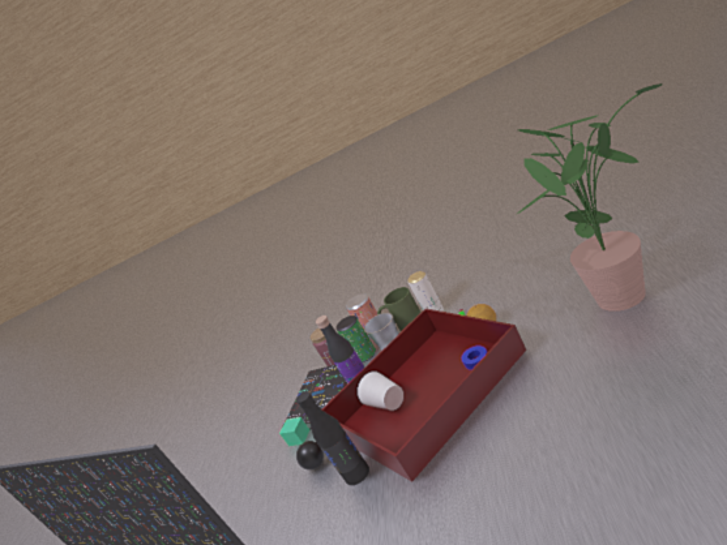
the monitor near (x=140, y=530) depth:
1.02 metres.
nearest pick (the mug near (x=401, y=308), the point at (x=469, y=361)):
The point at (x=469, y=361).
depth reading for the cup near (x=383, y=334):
1.50 metres.
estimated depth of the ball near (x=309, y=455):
1.24 metres.
